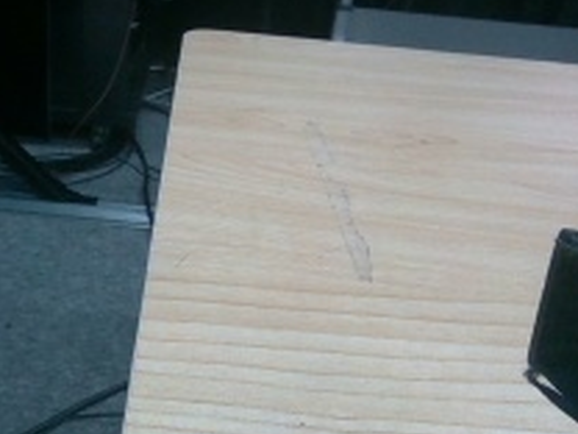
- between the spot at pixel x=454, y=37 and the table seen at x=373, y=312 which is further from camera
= spot at pixel x=454, y=37
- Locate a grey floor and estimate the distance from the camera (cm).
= x=23, y=299, 111.1 centimetres
